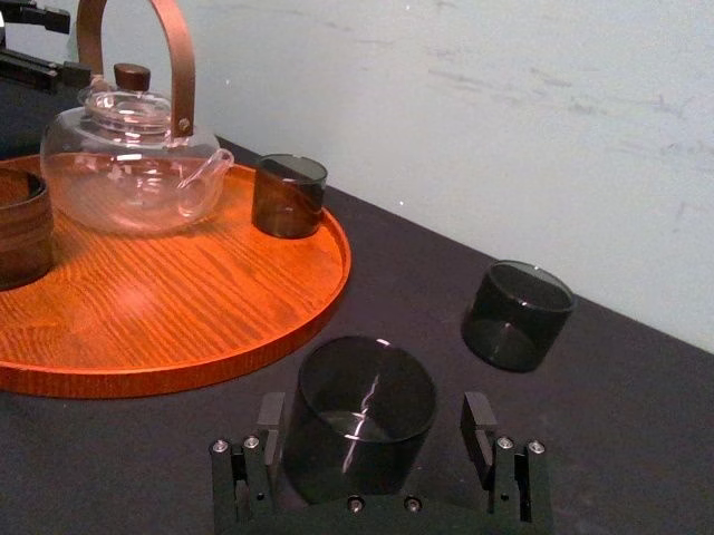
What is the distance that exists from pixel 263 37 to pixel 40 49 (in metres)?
0.53

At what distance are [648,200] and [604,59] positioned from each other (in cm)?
13.4

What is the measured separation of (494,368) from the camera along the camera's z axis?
32.4cm

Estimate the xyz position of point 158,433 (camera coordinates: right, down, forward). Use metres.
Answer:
(-0.102, 0.081, 0.222)

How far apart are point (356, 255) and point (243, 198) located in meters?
0.14

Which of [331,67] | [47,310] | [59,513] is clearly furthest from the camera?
[331,67]

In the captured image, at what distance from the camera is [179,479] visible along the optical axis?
0.20 m

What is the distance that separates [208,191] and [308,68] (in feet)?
0.87

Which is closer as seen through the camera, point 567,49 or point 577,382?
point 577,382

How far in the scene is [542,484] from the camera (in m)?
0.14

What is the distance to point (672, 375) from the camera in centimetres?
36.7

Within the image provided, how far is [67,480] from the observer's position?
0.19 metres

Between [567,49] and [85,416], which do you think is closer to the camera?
[85,416]

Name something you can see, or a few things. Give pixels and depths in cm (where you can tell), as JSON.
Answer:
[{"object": "glass", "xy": [364, 389]}, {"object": "round orange-brown tray", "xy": [167, 302], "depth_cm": 30.3}]

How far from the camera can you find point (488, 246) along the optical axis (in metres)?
0.50

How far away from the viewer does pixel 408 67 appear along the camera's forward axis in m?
0.47

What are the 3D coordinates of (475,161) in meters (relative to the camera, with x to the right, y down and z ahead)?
(0.126, -0.122, 0.473)

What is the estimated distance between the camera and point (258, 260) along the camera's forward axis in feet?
1.22
